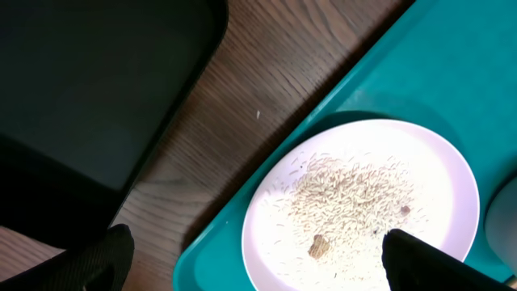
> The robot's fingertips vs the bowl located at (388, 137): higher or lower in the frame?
Lower.
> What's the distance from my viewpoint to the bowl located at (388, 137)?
About 19.3 cm.
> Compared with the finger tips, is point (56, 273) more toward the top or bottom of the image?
Bottom.
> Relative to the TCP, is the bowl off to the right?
Yes.
